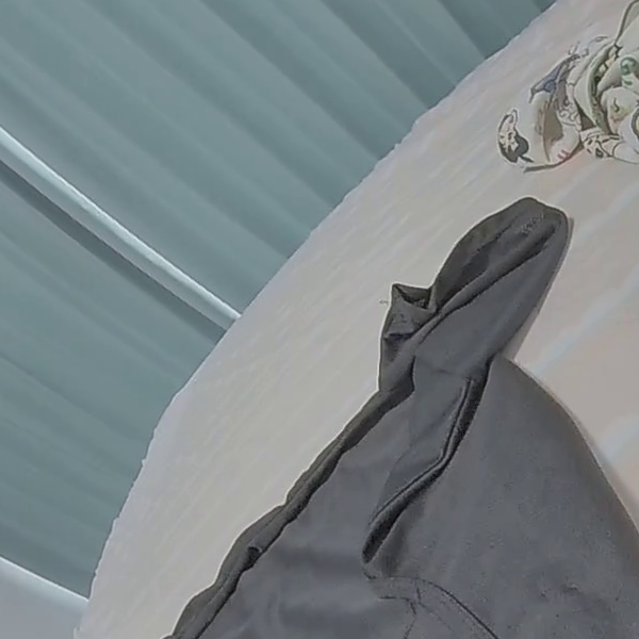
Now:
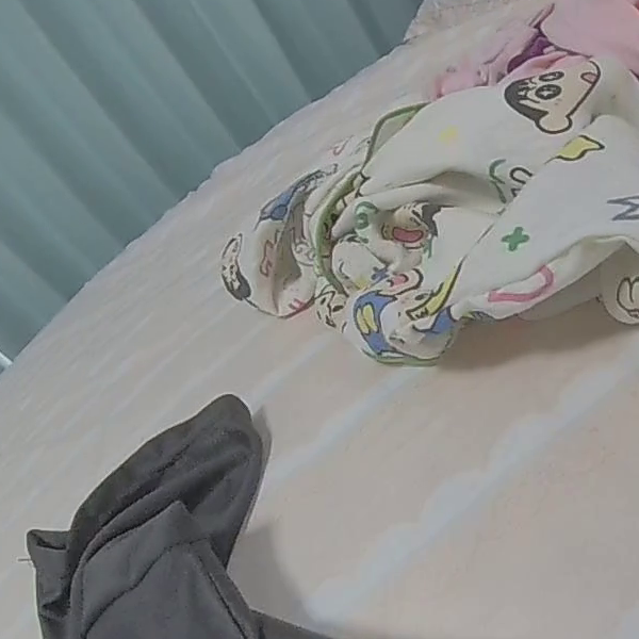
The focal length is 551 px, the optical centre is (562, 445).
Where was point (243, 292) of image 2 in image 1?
[520, 151]
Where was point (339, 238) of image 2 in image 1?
[605, 88]
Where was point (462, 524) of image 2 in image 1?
out of view
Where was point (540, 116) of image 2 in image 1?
out of view
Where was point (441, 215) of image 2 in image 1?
out of view
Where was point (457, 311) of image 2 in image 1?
out of view
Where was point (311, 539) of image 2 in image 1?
[625, 248]
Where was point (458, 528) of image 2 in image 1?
out of view
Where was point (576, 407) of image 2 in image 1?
out of view
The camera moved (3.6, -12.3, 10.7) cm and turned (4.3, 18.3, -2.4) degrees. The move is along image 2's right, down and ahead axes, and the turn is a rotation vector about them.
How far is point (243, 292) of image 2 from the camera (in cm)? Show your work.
In image 1: (520, 151)
Lens distortion: too large to triangulate
Estimated depth ≈ 30.7 cm
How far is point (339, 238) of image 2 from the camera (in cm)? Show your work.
In image 1: (605, 88)
Lens distortion: too large to triangulate
Estimated depth ≈ 25.5 cm
